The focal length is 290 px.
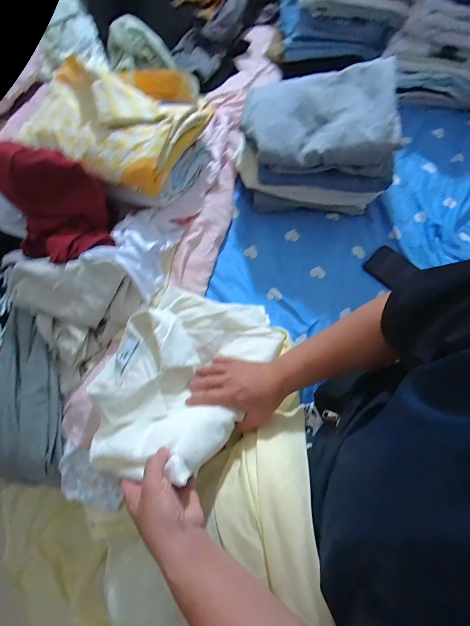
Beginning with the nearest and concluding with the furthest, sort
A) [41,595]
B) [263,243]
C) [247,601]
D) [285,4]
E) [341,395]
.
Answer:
[247,601] < [341,395] < [263,243] < [41,595] < [285,4]

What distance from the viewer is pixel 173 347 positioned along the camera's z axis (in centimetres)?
46.8

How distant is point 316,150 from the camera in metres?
0.505

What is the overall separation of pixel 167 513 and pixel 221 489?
0.387 feet

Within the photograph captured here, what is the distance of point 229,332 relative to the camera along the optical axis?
0.511m

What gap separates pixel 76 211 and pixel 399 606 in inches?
25.63

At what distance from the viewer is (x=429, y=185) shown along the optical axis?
2.297 ft

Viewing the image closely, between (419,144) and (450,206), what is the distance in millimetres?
192

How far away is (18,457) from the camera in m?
0.478

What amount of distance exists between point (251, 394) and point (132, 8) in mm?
1176

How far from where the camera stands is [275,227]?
2.185 ft

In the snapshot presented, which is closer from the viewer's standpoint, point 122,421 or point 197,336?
point 122,421

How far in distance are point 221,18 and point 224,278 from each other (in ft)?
2.852

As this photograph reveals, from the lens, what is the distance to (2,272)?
0.548 m

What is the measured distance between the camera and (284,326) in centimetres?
56.2

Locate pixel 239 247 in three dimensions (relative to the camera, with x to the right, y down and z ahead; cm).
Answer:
(1.1, -14.0, 62.5)

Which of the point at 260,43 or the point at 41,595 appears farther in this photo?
the point at 260,43

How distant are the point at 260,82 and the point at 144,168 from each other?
576 mm

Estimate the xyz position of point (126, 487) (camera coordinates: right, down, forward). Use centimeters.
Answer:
(-13.5, 21.6, 36.1)

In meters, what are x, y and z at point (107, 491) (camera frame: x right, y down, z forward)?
(-0.195, 0.274, 0.446)

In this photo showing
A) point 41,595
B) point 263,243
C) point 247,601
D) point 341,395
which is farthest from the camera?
point 41,595

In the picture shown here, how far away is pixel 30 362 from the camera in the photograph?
48.8 cm
